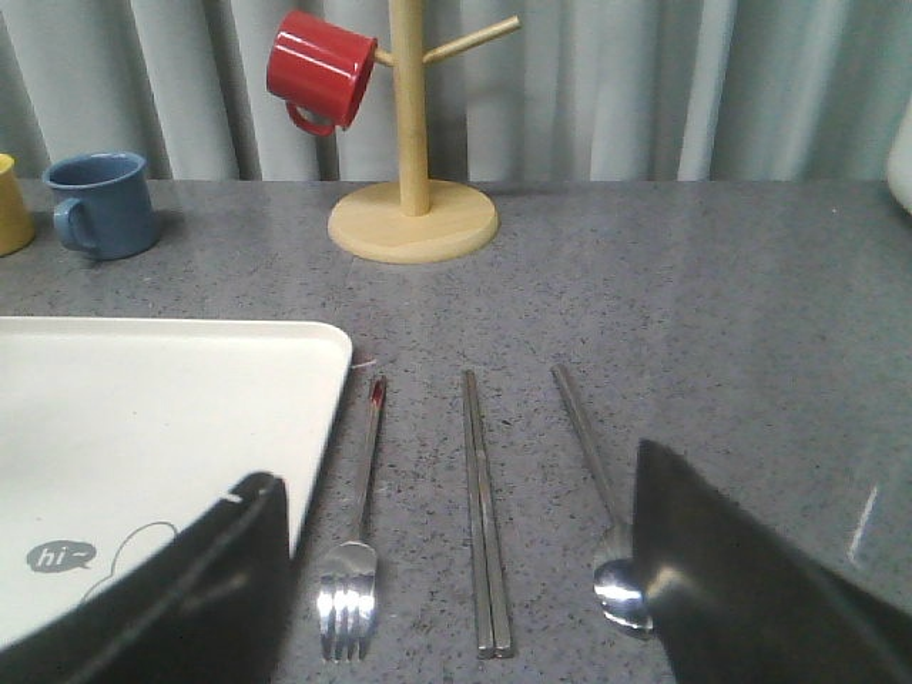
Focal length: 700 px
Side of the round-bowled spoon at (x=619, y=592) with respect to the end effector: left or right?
right

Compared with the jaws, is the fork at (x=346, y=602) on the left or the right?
left

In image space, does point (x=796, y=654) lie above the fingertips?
no

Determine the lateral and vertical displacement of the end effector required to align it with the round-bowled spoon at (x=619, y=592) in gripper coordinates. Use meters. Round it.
right 0.07; down 0.15

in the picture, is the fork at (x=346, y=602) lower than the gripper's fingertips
yes

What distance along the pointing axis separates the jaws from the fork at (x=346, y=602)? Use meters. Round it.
0.15

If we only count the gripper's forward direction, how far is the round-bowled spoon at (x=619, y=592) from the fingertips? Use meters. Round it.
0.15

